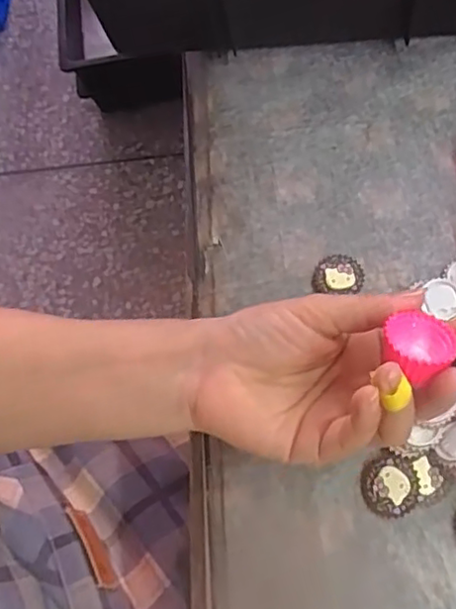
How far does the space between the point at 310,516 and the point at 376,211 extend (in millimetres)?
179

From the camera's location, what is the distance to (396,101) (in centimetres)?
39.4

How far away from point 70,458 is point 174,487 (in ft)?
0.253

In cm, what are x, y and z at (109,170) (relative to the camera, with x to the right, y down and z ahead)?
(-23.2, -28.0, 128.5)

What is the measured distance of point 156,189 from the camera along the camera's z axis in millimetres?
1241

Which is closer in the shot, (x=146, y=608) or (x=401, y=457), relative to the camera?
(x=401, y=457)

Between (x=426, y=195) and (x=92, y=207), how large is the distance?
98.8 centimetres

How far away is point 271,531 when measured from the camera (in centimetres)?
32.5

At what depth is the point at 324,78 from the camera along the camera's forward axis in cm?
40.4

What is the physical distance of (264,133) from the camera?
396 mm

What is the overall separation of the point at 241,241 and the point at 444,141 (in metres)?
0.152

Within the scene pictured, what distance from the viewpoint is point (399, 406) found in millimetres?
246

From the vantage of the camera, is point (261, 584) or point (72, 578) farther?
point (72, 578)

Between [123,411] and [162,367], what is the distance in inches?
1.25

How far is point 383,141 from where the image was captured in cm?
38.5

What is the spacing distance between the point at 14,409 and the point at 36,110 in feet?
3.854

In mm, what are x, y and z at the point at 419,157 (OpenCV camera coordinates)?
(127, -97, 379)

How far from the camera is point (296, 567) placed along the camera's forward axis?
12.52 inches

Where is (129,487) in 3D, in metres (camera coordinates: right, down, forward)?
(-0.061, 0.120, 0.452)

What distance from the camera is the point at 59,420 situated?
337 millimetres
